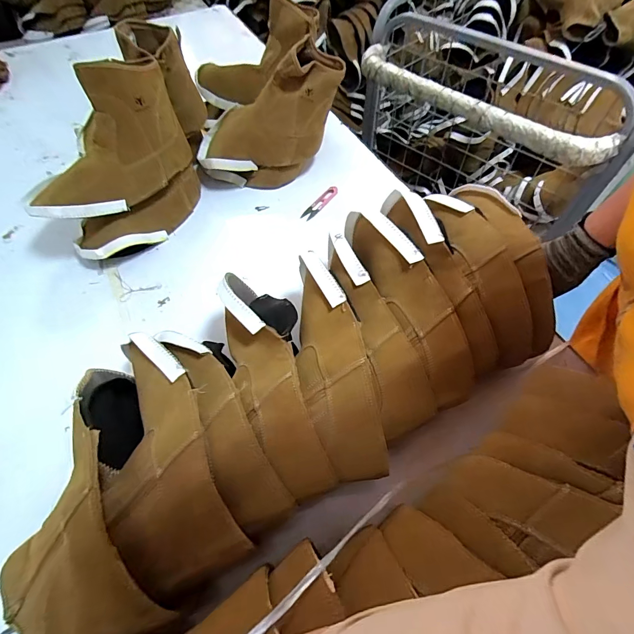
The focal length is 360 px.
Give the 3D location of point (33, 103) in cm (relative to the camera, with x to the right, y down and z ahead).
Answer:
(-73.9, -55.7, 93.1)

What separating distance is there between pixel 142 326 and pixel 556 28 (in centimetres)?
187.4

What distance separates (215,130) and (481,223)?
0.57m

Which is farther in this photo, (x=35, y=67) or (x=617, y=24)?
(x=617, y=24)

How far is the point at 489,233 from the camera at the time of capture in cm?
46.7

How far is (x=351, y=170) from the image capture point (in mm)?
766

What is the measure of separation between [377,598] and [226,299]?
0.32 meters

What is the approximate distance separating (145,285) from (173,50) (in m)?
0.41

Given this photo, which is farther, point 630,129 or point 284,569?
point 630,129

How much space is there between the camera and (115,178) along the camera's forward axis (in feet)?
1.94

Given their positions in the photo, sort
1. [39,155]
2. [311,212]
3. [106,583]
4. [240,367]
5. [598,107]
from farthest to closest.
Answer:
[598,107] → [39,155] → [311,212] → [240,367] → [106,583]

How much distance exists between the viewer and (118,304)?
0.58m

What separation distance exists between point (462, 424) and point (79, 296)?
24.33 inches

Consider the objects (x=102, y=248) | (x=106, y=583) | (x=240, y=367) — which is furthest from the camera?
(x=102, y=248)

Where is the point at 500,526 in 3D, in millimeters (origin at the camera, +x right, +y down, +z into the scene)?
(157, 179, 305)

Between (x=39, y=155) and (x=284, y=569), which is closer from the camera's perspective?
(x=284, y=569)

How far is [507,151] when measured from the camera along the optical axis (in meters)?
1.18

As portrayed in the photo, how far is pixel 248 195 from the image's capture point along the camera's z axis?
72.1cm

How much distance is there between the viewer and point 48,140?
0.85m

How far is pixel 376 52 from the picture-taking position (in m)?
1.13

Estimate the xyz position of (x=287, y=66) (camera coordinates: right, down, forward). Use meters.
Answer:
(-0.050, -0.426, 0.607)

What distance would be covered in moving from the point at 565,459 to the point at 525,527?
7.0cm

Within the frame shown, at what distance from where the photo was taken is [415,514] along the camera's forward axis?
0.34 metres
